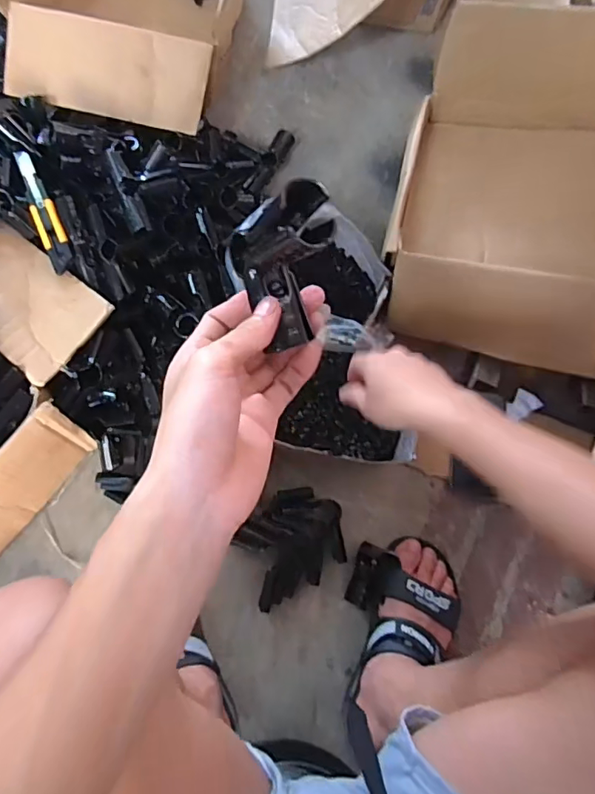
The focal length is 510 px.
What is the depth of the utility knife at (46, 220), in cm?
69.9
